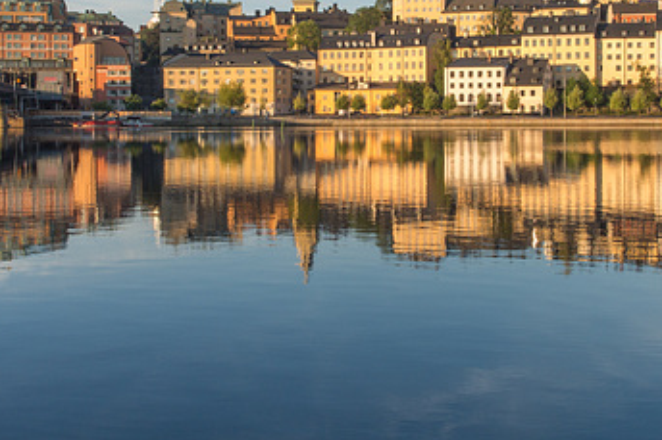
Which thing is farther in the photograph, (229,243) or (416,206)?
(416,206)

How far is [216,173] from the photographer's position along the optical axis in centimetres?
5393

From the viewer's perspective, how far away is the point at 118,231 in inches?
1188

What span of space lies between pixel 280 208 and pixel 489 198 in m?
7.41

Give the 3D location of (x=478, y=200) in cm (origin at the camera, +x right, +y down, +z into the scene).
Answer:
(509, -67, 3655)

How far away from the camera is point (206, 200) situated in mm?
39027

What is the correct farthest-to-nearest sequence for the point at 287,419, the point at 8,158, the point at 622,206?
1. the point at 8,158
2. the point at 622,206
3. the point at 287,419

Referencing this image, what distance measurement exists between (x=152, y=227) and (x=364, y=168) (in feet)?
85.9

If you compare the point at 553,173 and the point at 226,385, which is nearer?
the point at 226,385

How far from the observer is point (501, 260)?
23.2 m

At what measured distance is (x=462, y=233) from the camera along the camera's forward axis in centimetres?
2807

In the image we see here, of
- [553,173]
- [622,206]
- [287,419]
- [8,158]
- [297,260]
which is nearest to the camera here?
[287,419]

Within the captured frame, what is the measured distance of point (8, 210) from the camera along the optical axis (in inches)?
1433

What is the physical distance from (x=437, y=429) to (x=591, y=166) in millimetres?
44542

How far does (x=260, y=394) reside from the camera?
12585 millimetres

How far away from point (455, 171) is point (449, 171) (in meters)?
0.28

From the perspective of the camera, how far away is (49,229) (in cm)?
3084

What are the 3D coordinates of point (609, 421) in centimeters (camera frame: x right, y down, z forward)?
(298, 217, 1122)

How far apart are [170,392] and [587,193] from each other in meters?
27.8

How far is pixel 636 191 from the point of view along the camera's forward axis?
3853 centimetres

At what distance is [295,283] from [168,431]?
9.61 metres

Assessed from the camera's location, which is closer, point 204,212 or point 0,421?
point 0,421

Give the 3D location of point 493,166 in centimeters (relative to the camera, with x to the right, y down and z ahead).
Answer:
(861, -285, 5590)
